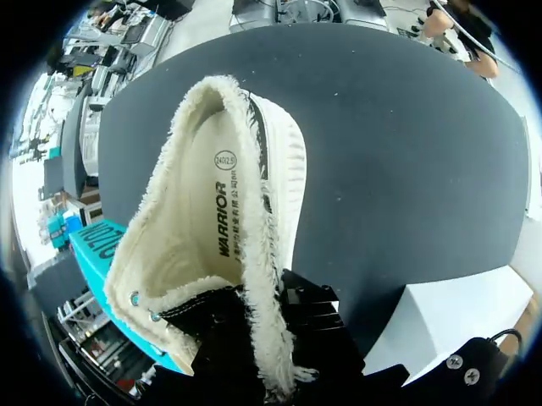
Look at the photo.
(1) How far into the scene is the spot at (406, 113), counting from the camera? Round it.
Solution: 15 cm
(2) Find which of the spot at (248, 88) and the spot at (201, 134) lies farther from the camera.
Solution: the spot at (248, 88)
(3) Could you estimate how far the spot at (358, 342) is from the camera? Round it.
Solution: 25 cm
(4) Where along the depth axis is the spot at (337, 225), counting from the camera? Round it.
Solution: 21 cm
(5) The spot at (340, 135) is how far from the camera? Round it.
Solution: 18 cm
